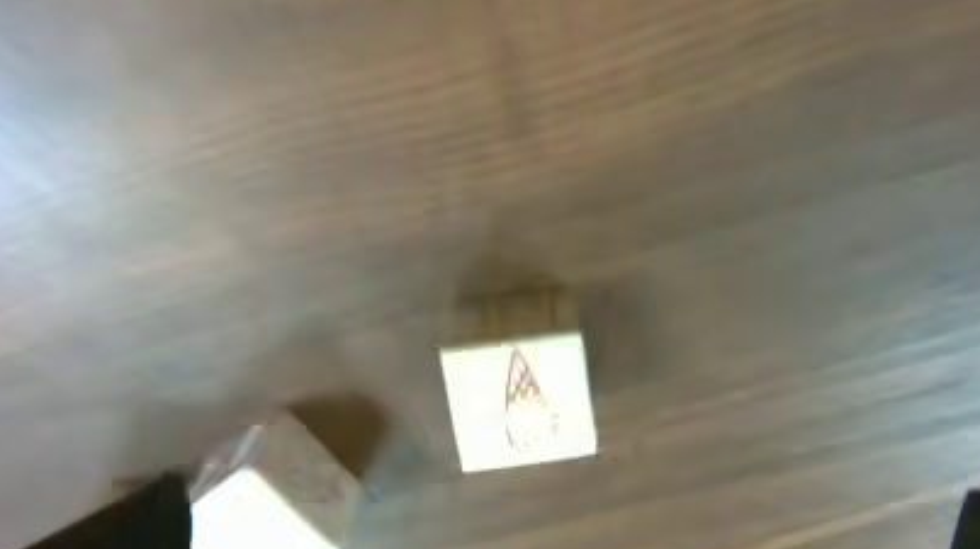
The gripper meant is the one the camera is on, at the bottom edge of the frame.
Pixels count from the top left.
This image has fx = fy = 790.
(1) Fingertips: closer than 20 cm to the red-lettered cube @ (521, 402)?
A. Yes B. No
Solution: A
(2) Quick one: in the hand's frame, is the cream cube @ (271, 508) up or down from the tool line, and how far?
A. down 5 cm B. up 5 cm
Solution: A
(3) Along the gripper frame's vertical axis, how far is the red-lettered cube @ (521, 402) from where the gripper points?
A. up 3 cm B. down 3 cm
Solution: B
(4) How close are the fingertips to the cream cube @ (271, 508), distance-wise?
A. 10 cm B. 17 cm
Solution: A
